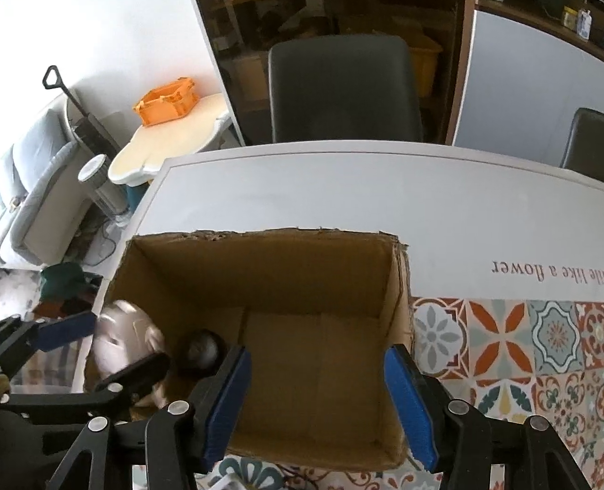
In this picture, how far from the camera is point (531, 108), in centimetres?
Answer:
approx. 66.1 cm
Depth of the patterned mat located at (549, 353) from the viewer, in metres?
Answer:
approx. 0.239 m
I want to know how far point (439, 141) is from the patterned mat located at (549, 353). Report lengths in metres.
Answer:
approx. 1.072 m
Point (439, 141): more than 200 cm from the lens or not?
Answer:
no
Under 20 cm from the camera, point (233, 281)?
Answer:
no
